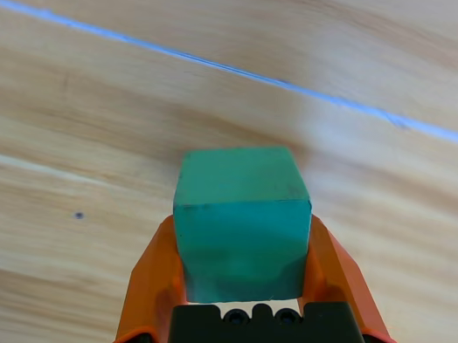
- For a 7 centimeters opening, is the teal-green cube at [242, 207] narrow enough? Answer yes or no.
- Yes
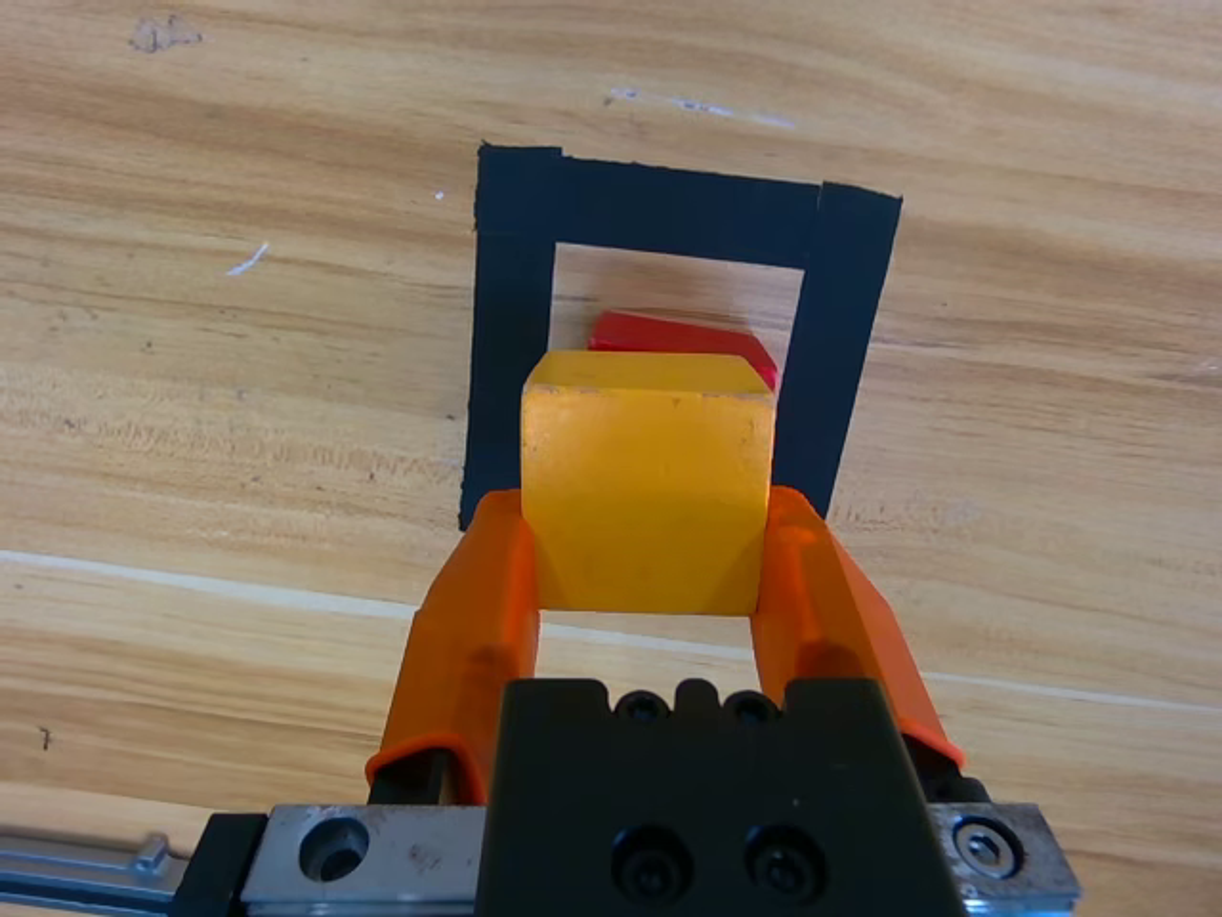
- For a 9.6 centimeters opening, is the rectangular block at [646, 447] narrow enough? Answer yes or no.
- Yes
